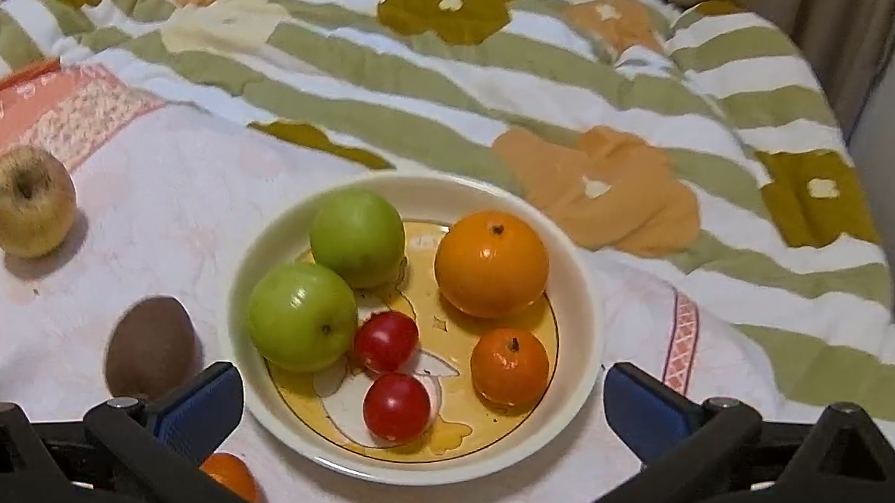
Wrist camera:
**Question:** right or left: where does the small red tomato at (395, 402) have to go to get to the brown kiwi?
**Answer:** Left.

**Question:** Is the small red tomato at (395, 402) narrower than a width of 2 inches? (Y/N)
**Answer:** Y.

